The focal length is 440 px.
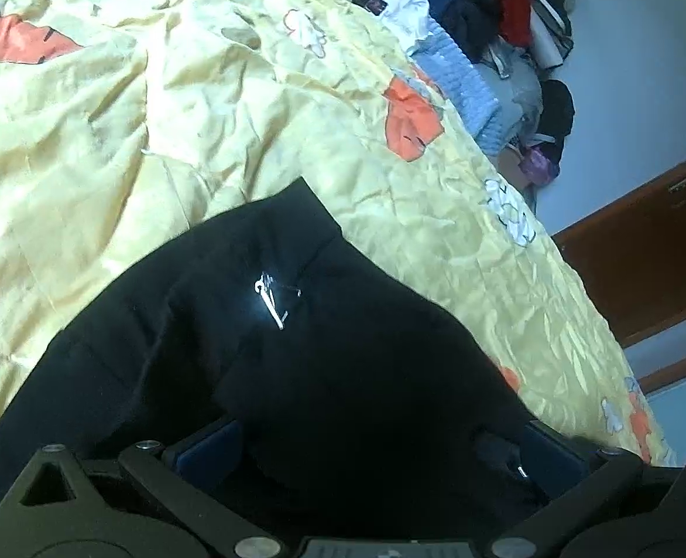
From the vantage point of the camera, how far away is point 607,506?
6.4cm

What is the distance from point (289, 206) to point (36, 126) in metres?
0.147

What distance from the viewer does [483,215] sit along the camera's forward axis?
46.8cm

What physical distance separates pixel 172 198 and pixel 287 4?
1.069 ft

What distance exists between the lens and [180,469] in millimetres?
93

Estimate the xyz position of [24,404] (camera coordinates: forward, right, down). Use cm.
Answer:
(11.6, -11.1, 3.9)

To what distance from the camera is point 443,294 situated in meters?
0.335

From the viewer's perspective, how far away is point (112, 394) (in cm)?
13.5

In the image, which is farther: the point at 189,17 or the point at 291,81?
the point at 291,81

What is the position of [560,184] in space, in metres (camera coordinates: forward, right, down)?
(2.181, 1.190, -0.547)

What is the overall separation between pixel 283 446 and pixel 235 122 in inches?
7.67

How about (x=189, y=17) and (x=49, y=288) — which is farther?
(x=189, y=17)

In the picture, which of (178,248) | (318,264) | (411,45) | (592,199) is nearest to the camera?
(178,248)

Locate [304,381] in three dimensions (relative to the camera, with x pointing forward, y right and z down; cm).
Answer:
(19.7, -1.8, 4.7)

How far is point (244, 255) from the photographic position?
204mm

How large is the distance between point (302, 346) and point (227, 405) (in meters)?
0.051

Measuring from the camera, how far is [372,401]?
0.699 feet

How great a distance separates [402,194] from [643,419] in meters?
0.572

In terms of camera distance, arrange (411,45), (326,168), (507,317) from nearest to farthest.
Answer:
(326,168), (507,317), (411,45)

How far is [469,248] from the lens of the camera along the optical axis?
1.322 feet

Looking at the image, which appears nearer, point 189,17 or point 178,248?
point 178,248

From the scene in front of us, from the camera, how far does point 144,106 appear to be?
0.220 meters

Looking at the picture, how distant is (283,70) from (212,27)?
0.072 metres
